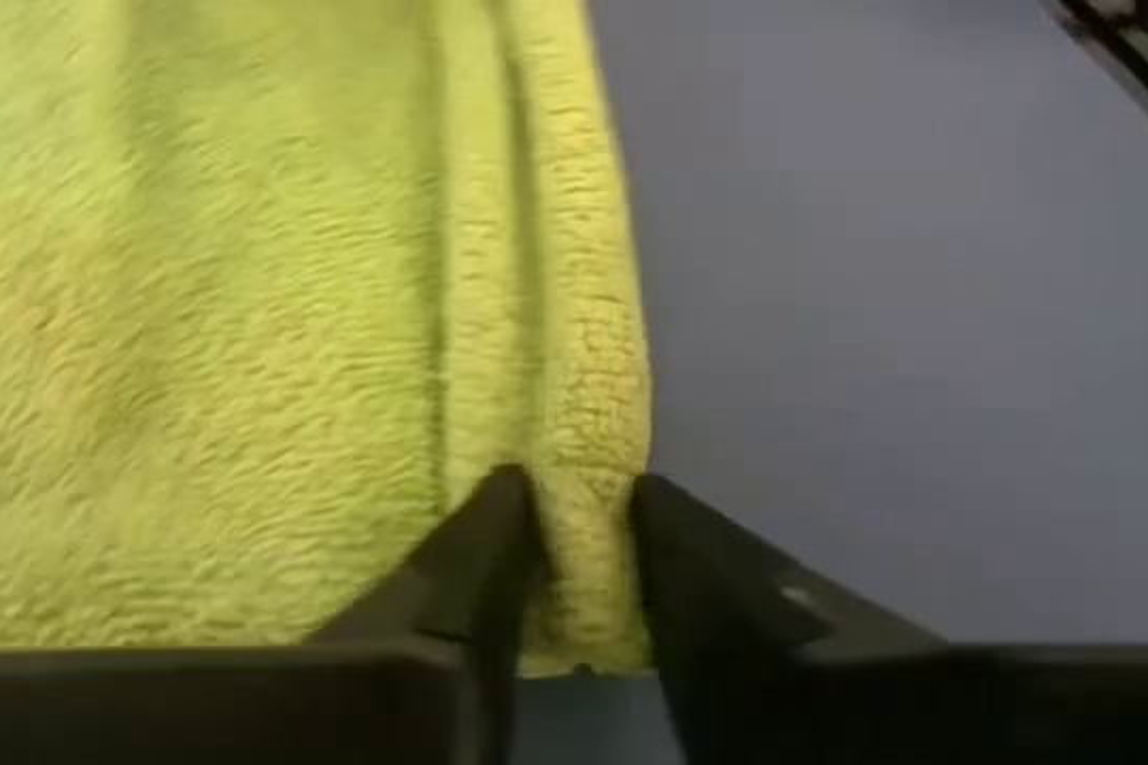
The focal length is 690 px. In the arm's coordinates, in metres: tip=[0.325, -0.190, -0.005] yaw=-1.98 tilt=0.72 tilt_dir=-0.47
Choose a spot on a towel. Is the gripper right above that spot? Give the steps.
Towel: pixel (234, 285)
Where the gripper would land: (575, 510)
Offset right in the picture ≈ -0.055 m
Offset up in the picture ≈ 0.035 m
Picture right, in the arm's axes = (cos(yaw), sin(yaw)) = (cos(-1.98), sin(-1.98)) = (-0.398, -0.917)
Picture up, in the arm's axes = (-sin(yaw), cos(yaw)) = (0.917, -0.398)
Move = offset right · picture right + offset up · picture up = -0.055 · (-0.398, -0.917) + 0.035 · (0.917, -0.398) = (0.054, 0.037) m
Target = tip + move = (0.325, -0.190) + (0.054, 0.037) = (0.379, -0.153) m
Distance to move = √(0.054² + 0.037²) = 0.065 m
Lined up (within 0.02 m)? 0.065 ≥ 0.02, so no
